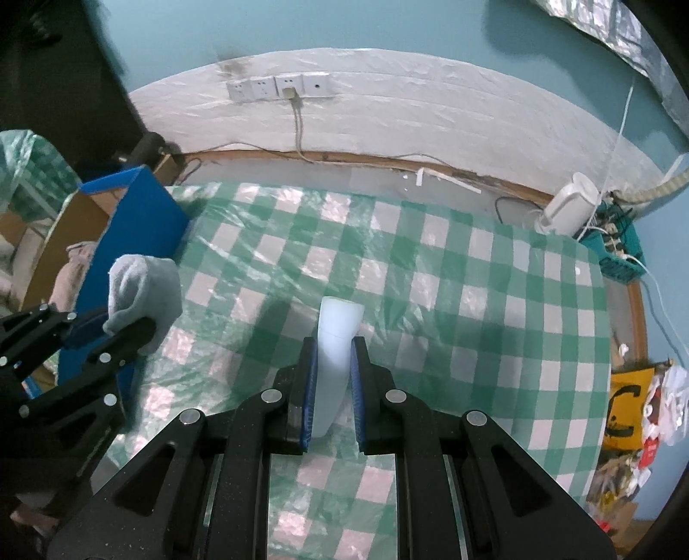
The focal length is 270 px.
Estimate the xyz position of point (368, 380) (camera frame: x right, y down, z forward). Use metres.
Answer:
(0.012, 0.034, 0.085)

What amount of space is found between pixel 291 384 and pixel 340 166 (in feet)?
2.83

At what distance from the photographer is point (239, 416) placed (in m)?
0.06

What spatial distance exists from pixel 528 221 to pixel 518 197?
9.7 centimetres

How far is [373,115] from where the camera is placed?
66.6 centimetres

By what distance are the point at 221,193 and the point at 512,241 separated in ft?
1.22

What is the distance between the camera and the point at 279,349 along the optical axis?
25.4 centimetres

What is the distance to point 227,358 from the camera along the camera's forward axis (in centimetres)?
24.7

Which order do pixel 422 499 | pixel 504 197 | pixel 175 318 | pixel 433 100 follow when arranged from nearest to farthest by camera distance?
pixel 422 499 < pixel 175 318 < pixel 433 100 < pixel 504 197

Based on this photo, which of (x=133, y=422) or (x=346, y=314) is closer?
(x=346, y=314)

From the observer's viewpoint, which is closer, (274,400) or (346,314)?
(274,400)

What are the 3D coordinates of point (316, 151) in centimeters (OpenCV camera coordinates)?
(-5.7, -44.0, 84.3)

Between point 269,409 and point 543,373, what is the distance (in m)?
0.30

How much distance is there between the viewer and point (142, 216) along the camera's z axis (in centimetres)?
23.6

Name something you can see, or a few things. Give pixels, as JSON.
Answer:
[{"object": "white kettle", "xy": [569, 211]}]

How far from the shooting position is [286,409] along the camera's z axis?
7.3 centimetres

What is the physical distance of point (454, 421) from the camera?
0.07 metres

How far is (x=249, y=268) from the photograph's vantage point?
0.28m
